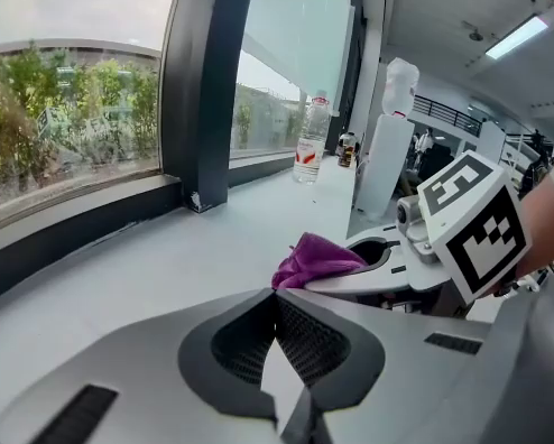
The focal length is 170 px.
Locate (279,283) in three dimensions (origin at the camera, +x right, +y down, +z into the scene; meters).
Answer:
(0.003, 0.062, 0.168)

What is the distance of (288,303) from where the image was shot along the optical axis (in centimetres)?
9.0

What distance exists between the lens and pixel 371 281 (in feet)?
0.399

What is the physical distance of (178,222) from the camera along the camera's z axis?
0.248m

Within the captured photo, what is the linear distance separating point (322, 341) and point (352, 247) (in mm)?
134

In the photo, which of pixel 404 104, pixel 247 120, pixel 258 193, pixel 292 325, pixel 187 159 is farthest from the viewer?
pixel 404 104

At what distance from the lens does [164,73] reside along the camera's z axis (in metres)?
0.193

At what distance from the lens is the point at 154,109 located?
0.229 meters

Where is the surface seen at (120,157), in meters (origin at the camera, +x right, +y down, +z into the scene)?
(-0.272, -0.107, 0.217)

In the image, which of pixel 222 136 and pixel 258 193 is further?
pixel 258 193

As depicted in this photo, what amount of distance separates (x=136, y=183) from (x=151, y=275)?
173 millimetres

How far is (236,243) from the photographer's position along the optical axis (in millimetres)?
237

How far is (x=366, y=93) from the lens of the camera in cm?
185.9

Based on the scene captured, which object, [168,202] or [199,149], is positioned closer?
[199,149]

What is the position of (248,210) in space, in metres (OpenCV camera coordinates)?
(-0.056, -0.023, 0.325)

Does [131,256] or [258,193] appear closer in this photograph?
[131,256]

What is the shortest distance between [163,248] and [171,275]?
0.048m

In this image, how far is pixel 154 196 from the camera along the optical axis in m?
0.229

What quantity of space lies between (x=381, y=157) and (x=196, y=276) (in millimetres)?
1489

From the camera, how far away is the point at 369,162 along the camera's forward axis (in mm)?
1243

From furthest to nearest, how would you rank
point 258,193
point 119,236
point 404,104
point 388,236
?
point 404,104 → point 258,193 → point 119,236 → point 388,236

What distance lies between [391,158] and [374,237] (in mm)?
1379

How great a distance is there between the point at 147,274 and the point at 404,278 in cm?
24.2
